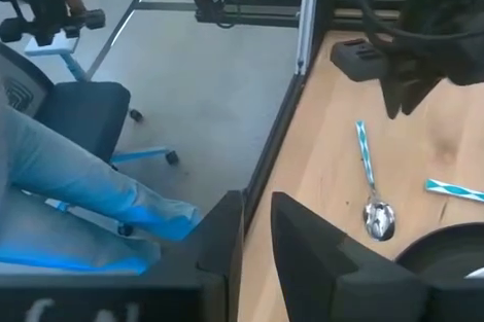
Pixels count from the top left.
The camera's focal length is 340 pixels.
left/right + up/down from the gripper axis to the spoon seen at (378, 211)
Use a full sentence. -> It's 19 cm right and 17 cm down in the gripper's frame.
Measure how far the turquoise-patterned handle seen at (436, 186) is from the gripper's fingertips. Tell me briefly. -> 42 cm from the fingertips.
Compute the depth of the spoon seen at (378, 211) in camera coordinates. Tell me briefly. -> Depth: 45 cm.
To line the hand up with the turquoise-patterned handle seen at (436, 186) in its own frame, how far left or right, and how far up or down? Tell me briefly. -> Move 26 cm right and 14 cm down.
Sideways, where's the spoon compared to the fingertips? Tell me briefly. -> About 19 cm right, I think.
